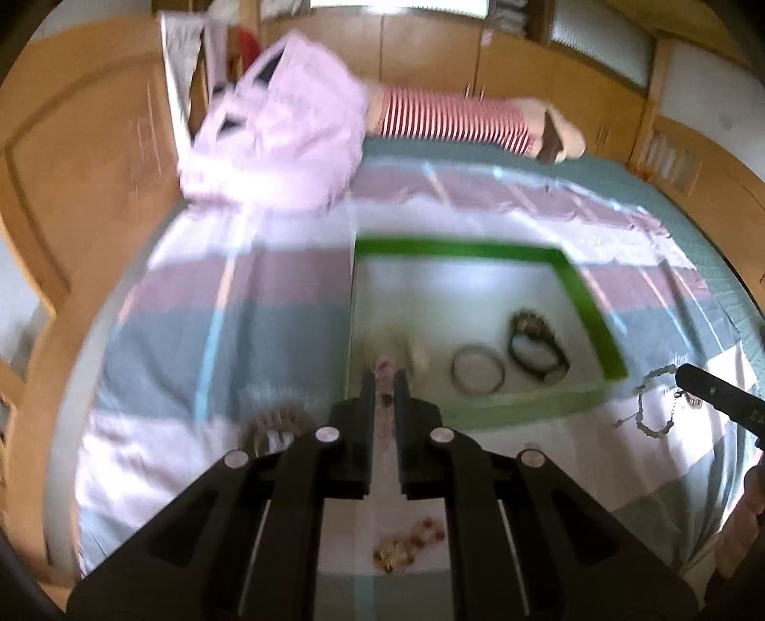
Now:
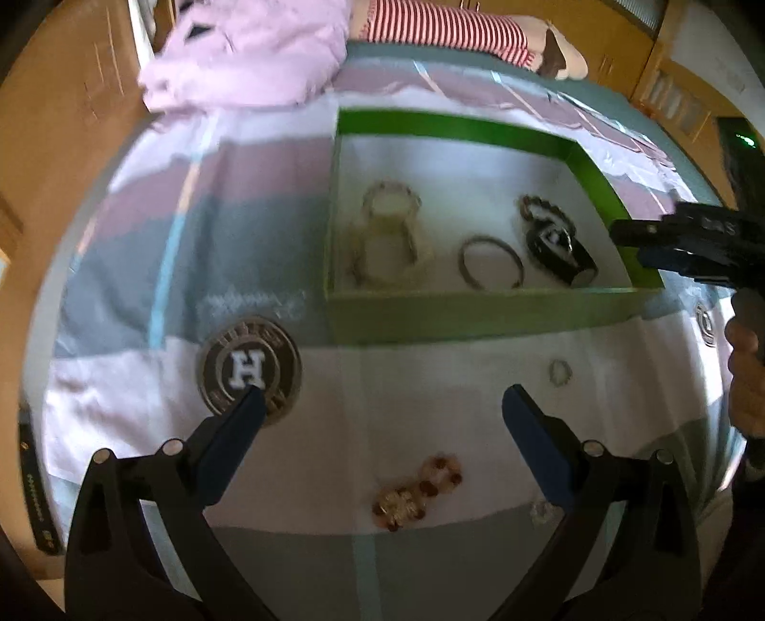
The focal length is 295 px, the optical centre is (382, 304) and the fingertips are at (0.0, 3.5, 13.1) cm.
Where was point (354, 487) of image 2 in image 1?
[358, 539]
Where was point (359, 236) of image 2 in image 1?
[371, 347]
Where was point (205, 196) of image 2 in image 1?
[241, 296]
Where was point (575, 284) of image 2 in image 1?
[547, 381]
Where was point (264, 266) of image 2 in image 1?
[294, 365]
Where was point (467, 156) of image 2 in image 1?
[465, 272]
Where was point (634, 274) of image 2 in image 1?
[606, 364]
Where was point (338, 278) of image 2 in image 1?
[353, 383]
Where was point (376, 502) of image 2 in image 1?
[376, 550]
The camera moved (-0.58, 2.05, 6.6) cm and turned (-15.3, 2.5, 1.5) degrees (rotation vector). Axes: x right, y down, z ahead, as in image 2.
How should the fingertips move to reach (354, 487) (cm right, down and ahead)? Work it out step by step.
In image 1: (358, 539)
Lens distortion: too large to triangulate
Depth by eye ≈ 16.1 cm
Right of the camera ≈ -1.8 cm
Down from the camera ≈ 11.7 cm
Offset = (right, down, depth) - fingertips = (-1.8, 11.7, 16.1) - (0.0, 3.5, 13.1) = (-1.8, 8.2, 3.0) cm
Would closing now pinch that exact spot? no
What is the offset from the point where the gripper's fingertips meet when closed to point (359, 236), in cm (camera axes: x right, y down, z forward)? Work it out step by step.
In image 1: (371, 347)
Lens distortion: too large to triangulate
Depth by eye ≈ 23.3 cm
Right of the camera = (x - centre x) * depth / focal length = (359 - 382) * 23.3 / 295 = -1.8 cm
Down from the camera = (y - centre y) * depth / focal length = (236 - 304) * 23.3 / 295 = -5.4 cm
Offset = (right, down, depth) - fingertips = (-1.8, -5.4, 23.3) - (0.0, 3.5, 13.1) = (-1.8, -8.9, 10.2) cm
Would closing now pinch that exact spot? no
